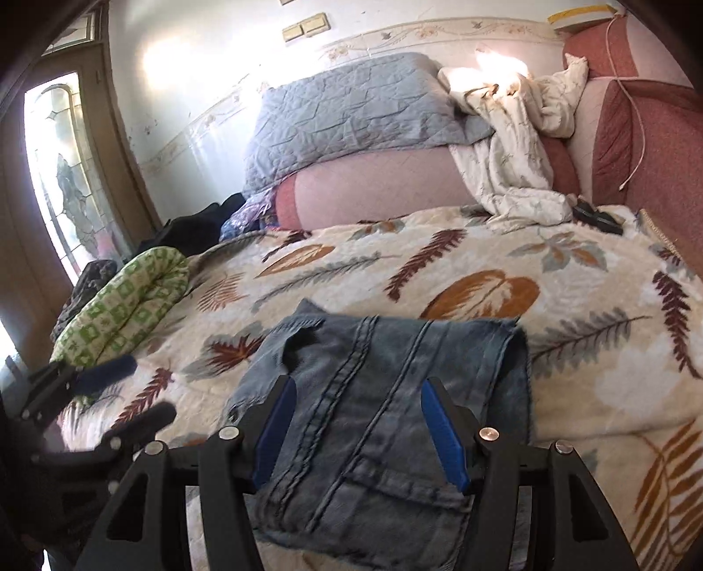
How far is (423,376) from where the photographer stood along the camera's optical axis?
0.588 feet

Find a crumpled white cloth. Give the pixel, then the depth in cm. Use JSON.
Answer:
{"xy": [514, 162], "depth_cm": 41.9}

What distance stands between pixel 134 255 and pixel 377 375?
83.9 cm

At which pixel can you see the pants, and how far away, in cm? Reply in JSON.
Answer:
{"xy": [387, 395], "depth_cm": 17.4}

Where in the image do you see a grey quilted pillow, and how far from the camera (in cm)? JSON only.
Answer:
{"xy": [351, 110], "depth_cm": 50.1}

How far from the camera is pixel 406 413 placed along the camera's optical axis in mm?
162

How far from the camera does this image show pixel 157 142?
88.6cm

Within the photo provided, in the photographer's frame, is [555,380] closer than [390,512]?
No

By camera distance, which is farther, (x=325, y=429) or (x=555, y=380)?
(x=555, y=380)

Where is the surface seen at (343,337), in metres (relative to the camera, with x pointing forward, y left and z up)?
(0.207, 0.009, -0.021)

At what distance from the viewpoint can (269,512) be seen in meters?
0.104

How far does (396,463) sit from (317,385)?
2.80 inches

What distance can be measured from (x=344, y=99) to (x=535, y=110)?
0.465 metres

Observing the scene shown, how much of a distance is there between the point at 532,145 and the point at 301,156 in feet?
1.776

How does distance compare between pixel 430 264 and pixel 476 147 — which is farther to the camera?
pixel 476 147

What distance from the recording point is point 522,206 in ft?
1.306

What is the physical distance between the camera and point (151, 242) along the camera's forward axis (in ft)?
2.089

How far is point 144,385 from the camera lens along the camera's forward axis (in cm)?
32.6

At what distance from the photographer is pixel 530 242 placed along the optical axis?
36.1 cm

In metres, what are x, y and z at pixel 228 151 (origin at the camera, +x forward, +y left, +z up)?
(0.880, 0.526, 0.651)
